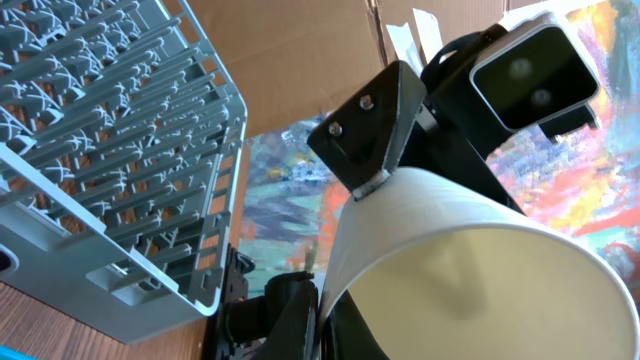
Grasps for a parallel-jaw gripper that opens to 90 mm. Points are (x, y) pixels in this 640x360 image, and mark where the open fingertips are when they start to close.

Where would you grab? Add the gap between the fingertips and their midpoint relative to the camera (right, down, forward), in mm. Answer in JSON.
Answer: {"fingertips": [[67, 26], [90, 57]], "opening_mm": 35, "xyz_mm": [-276, -159, 367]}

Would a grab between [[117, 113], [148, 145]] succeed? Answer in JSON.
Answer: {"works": true}

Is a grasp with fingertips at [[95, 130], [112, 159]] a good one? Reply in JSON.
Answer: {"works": false, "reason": "slips"}

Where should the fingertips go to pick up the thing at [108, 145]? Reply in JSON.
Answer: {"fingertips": [[121, 125], [136, 152]]}

